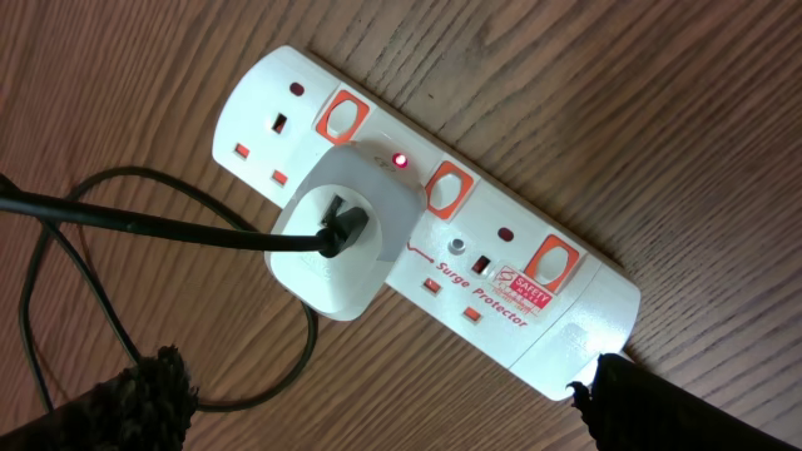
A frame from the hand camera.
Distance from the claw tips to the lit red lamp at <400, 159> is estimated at 10 centimeters.
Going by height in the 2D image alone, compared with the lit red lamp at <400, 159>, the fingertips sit lower.
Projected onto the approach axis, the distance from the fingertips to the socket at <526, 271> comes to 8 centimeters.
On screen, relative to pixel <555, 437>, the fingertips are higher.
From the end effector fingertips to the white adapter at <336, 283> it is 7 centimeters.
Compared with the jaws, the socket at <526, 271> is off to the right.
